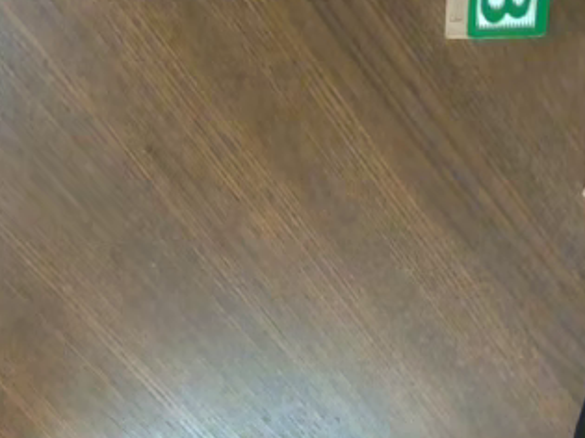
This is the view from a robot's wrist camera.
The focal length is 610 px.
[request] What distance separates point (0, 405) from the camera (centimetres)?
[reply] 31.0cm
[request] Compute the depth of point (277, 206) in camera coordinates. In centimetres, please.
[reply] 28.5cm
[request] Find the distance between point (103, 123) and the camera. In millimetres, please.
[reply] 271mm
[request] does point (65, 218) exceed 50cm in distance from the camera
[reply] no
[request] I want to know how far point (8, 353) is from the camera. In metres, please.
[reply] 0.301m
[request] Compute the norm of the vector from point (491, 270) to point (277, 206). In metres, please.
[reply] 0.107m
